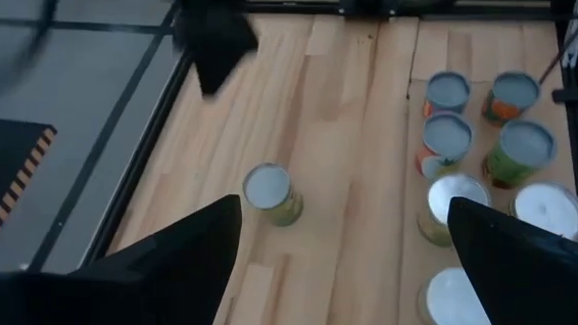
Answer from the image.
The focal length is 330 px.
Operator: Along the image's horizontal, which way should someone push the shiny-topped can @ (545,205) to move it toward the white-topped can @ (449,308), left or right?
Robot: left
Operator: If this image were shown on a transparent display and viewed from its front, is the white-topped can @ (449,308) to the right or left of the shiny-topped can @ (545,205)?
Robot: left
